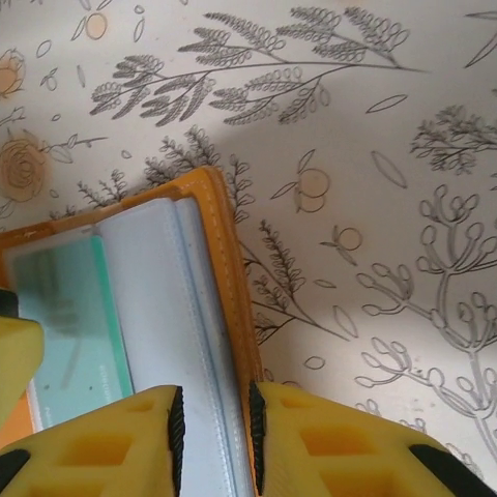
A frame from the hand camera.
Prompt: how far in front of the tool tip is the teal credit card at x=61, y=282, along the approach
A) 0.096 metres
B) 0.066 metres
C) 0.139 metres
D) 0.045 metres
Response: B

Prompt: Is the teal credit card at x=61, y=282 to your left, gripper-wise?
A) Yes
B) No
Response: A

